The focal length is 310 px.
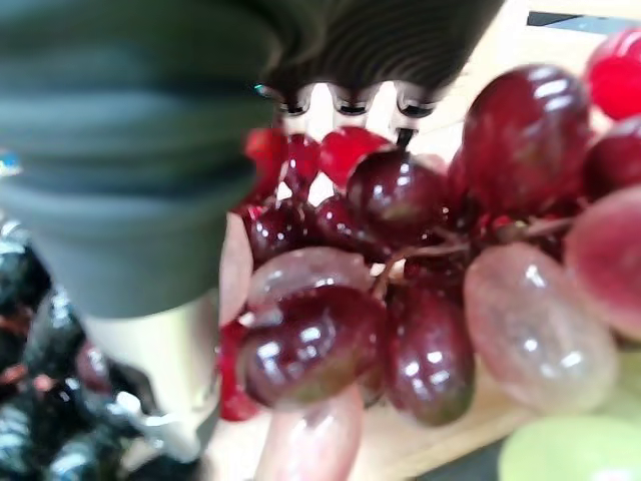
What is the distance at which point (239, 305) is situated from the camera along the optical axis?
8.4 cm

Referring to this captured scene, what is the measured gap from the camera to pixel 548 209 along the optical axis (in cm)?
8.1

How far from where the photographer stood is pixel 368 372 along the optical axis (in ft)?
0.254

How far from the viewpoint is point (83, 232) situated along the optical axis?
38 millimetres

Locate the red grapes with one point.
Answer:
[401, 291]

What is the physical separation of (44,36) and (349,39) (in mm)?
43

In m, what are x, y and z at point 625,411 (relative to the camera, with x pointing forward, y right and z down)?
(0.106, 0.110, 0.053)

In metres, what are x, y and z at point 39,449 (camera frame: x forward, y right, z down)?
(0.088, -0.075, 0.055)

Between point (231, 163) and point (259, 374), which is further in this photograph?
point (259, 374)

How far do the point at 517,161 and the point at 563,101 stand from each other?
14mm

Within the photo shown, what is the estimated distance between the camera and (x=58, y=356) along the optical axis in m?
0.080

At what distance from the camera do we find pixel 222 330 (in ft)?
0.277

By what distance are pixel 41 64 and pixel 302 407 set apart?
2.56 inches

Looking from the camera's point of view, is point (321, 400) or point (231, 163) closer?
point (231, 163)

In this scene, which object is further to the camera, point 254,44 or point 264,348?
point 264,348

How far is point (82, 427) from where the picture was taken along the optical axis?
8.4 cm

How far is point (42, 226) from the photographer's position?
3.7cm

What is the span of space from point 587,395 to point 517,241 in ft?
0.180
